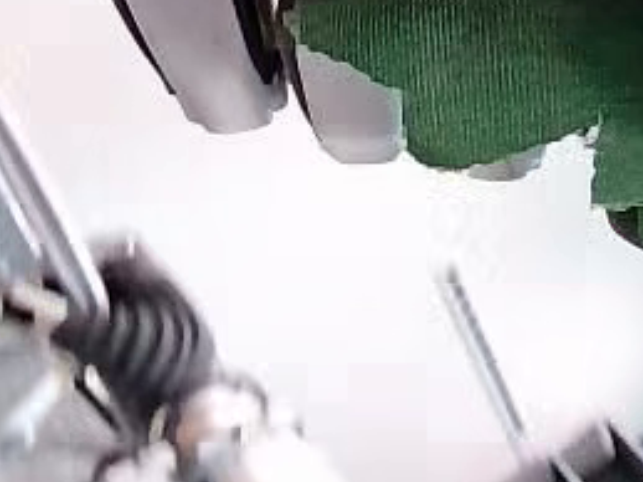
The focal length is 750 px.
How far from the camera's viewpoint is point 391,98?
0.107 m

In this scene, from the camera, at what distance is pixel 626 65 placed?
84mm

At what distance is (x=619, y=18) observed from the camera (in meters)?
0.083

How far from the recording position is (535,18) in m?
0.085

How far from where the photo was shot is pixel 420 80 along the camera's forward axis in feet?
0.309

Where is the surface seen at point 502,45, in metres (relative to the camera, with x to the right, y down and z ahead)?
(0.022, -0.023, 0.088)

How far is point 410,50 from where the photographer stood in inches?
3.65

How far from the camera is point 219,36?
111 mm

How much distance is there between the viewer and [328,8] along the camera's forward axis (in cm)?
9.5

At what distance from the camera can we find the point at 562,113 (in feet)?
0.293
